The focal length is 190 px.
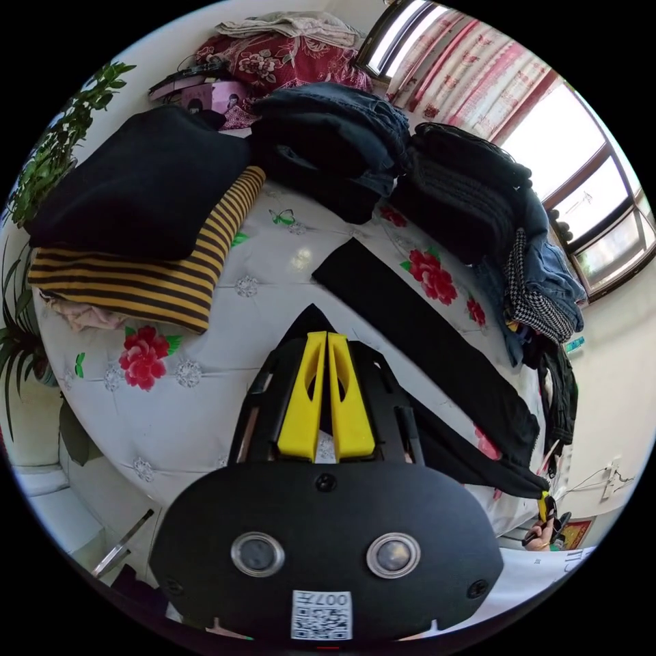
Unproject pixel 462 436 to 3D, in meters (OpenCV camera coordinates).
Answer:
(0.221, 0.173, 0.247)

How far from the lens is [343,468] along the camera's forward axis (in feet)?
0.161

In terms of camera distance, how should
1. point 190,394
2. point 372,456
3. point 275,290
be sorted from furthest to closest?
point 275,290
point 190,394
point 372,456

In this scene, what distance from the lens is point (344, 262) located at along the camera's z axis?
28.1 cm

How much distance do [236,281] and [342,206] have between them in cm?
23.3

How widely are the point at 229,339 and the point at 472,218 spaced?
1.534ft

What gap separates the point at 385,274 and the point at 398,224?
0.172 metres

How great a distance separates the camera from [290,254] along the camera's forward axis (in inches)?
10.13

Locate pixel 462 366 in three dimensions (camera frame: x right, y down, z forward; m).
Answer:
(0.238, 0.060, 0.295)

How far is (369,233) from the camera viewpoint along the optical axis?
0.327 meters

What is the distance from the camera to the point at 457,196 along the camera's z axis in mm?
263

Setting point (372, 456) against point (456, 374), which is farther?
point (456, 374)

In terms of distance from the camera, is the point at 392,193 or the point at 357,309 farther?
the point at 392,193

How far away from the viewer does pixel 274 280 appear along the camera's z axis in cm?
23.7

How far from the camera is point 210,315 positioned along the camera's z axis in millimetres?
199

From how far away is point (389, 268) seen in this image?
1.012 feet

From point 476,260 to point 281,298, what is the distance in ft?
1.529

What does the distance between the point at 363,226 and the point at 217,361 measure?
12.99 inches

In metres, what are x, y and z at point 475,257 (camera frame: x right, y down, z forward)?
(0.353, -0.184, 0.363)

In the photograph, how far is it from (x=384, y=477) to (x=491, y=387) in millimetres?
421

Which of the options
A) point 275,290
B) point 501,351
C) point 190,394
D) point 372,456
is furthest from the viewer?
point 501,351

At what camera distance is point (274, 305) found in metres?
0.227

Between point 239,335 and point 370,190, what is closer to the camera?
point 239,335
